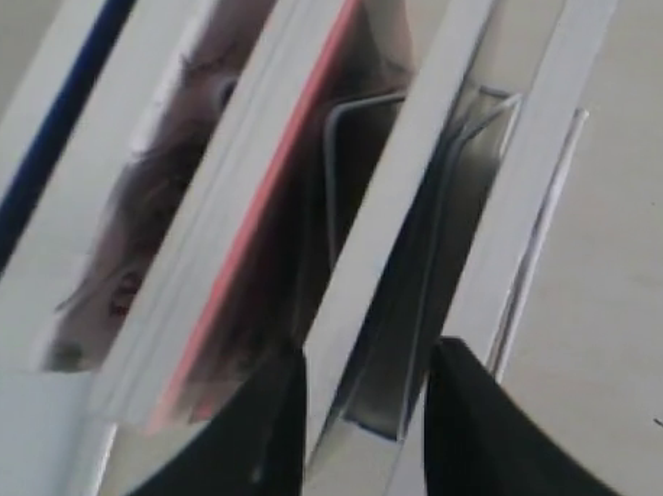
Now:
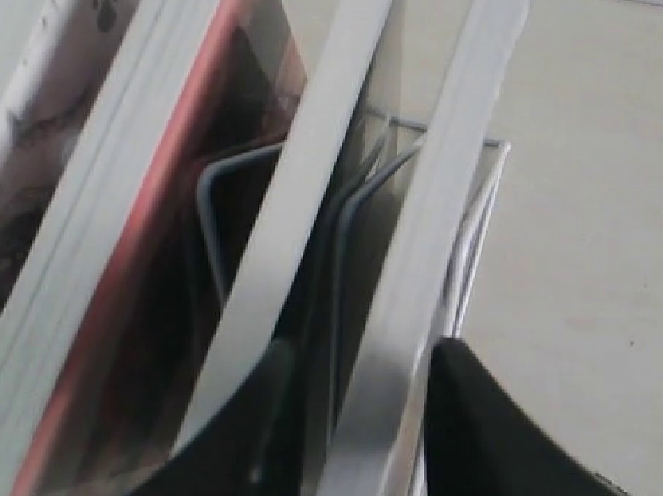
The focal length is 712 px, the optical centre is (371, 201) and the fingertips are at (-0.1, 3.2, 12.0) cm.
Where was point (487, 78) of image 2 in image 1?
[583, 50]
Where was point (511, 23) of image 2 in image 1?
out of view
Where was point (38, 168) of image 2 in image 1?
[196, 104]
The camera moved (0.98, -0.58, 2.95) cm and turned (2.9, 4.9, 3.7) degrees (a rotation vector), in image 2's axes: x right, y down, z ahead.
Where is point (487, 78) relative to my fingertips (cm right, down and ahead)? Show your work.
Same point in image 1: (583, 50)
Lens distortion: small
Without the rotation = (583, 50) rotated by (-2.9, -4.9, -3.7) degrees = (508, 79)
Shift in x = 508 - 487 = 21 px
Pixels from centre = 508 - 371 = 137 px
Depth = (focal length * move right - pixels from centre * move ahead) / shift = (712 * 0.98 - 137 * 2.95) / 21 = (697.76 - 404.15) / 21 = 293.61 / 21 = 14.0 cm
Right of the camera = (x - centre x) * depth / focal length = (487 - 371) * 14.0 / 712 = 2.3 cm
Down from the camera = (y - centre y) * depth / focal length = (78 - 201) * 14.0 / 712 = -2.4 cm
From the fingertips = (right, down, depth) - fingertips = (2.3, -2.4, 14.0) - (-0.1, 3.2, 12.0) = (2.4, -5.6, 2.0) cm
Is that point where the fingertips would close? no
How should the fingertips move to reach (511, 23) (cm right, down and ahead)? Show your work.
Same point in image 1: out of view, so can't triangulate
Depth ≈ 14.8 cm
Right of the camera = (x - centre x) * depth / focal length = (511 - 371) * 14.8 / 712 = 2.9 cm
Down from the camera = (y - centre y) * depth / focal length = (23 - 201) * 14.8 / 712 = -3.7 cm
From the fingertips = (right, down, depth) - fingertips = (2.9, -3.7, 14.8) - (-0.1, 3.2, 12.0) = (3.0, -6.9, 2.8) cm
Is that point where the fingertips would close? no
